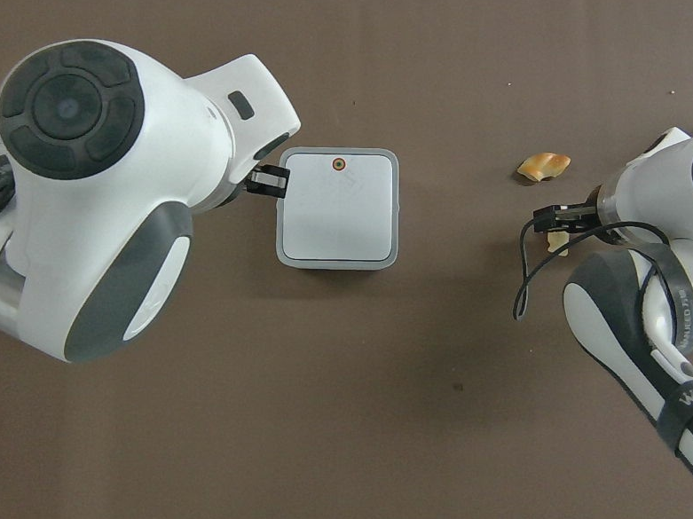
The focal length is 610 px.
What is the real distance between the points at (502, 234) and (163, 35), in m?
0.589
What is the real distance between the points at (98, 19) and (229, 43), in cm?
20.1
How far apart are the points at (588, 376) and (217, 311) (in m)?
0.527
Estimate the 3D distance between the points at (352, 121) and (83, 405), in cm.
54.5
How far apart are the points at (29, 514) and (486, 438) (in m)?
0.623
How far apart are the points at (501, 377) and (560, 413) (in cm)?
9.5
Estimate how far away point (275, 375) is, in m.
0.849
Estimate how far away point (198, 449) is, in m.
0.828
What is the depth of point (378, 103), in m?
0.901
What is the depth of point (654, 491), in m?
0.829
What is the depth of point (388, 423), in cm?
84.3
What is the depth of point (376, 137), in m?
0.894
